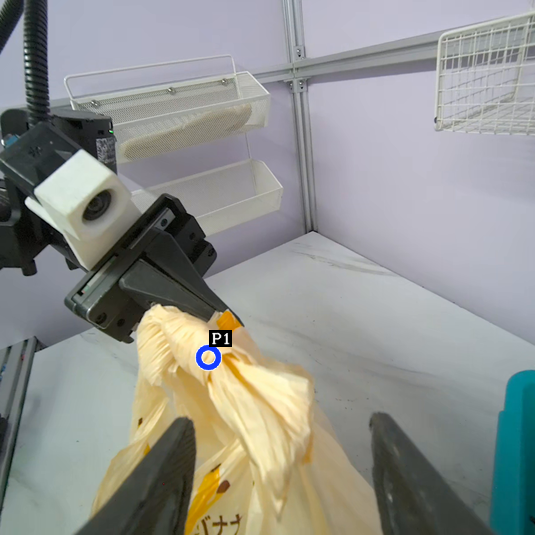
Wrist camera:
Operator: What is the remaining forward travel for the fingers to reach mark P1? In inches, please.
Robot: Close to 1.2 inches.
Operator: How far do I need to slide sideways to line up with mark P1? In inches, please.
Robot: Estimate: 1.1 inches to the left.
